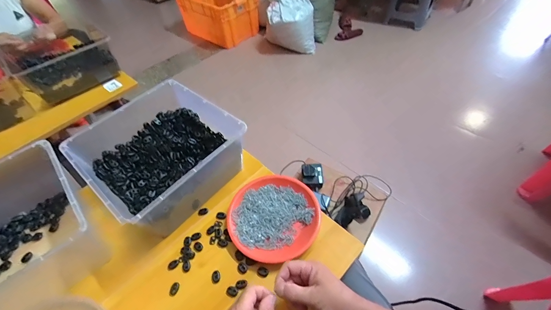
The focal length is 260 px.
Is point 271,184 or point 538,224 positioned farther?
point 538,224

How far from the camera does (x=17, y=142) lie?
0.845 m

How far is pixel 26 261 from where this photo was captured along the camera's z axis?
56.0 centimetres

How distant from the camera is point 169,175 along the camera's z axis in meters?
0.626

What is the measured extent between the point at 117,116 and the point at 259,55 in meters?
1.395

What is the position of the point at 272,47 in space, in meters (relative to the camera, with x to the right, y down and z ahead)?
(-0.021, -0.831, 2.044)

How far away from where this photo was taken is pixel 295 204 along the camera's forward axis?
1.925 ft

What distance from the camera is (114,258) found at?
55.5cm

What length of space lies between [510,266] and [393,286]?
0.452 m

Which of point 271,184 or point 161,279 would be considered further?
point 271,184

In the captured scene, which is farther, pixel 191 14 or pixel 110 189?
pixel 191 14

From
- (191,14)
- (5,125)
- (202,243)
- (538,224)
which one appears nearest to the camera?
(202,243)

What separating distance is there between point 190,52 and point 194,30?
0.303 meters

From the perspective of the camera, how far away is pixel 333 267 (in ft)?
1.822

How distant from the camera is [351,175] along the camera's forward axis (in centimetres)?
127.7

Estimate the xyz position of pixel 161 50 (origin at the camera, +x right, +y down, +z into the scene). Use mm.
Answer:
(-928, -852, 2156)

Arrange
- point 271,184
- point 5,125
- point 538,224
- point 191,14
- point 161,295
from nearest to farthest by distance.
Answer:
point 161,295, point 271,184, point 5,125, point 538,224, point 191,14

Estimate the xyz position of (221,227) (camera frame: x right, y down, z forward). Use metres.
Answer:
(-0.118, 0.157, 0.575)

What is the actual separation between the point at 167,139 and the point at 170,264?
11.74 inches

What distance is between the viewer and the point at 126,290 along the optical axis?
0.507 meters

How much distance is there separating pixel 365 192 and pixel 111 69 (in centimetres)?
102.3

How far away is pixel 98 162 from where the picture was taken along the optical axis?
62.1cm

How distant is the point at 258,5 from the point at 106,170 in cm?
186.4
